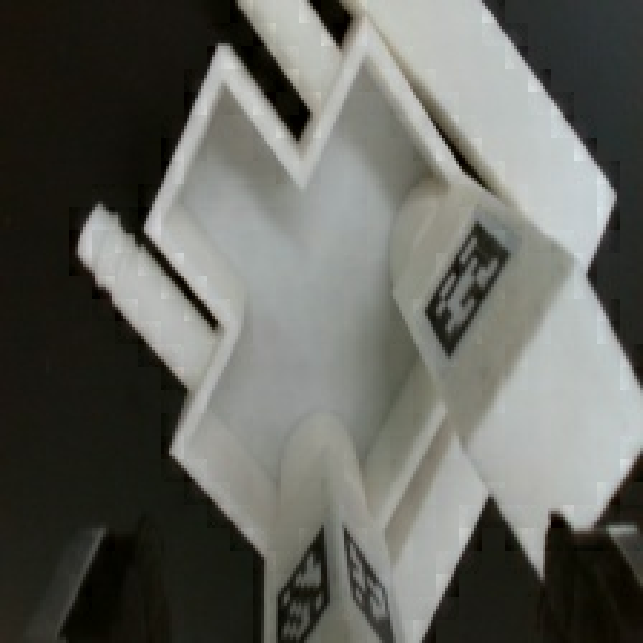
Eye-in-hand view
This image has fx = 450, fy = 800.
- Identify the one closer to the camera: pixel [463, 483] or pixel [463, 182].
- Pixel [463, 182]
- Checking: how far is pixel [406, 368] from my camera right now in cm?
- Around 18.7 cm
- Please report the distance between the lens and pixel [572, 153]. Answer in cm.
- Around 15.2 cm
